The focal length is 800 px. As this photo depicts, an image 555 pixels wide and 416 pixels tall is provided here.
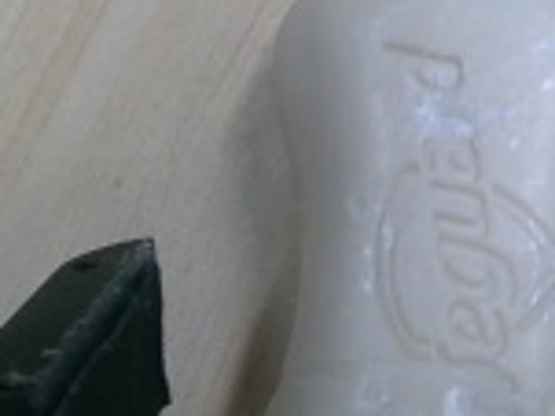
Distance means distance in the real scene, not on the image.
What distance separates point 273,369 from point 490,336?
4.3 centimetres

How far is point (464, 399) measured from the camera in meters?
0.088

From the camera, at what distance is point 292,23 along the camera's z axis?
11.1cm

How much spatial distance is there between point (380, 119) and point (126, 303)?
0.038 m

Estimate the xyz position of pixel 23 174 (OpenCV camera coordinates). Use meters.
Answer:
(-0.042, -0.005, 0.137)

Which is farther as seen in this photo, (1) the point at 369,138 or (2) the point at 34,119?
(2) the point at 34,119

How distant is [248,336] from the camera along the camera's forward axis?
12.5cm

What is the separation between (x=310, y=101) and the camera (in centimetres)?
10.4

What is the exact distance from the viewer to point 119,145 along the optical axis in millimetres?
136

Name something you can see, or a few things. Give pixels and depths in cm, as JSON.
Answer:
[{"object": "white bar", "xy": [453, 318], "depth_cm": 9.1}]

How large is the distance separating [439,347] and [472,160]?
23 millimetres

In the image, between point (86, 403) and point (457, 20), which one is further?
point (457, 20)

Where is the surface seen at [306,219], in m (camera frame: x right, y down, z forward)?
(0.004, 0.001, 0.102)

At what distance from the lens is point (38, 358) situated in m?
0.071

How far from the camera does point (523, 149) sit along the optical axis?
3.75 inches

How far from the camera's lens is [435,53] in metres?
0.100

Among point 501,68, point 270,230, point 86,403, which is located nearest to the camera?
point 86,403
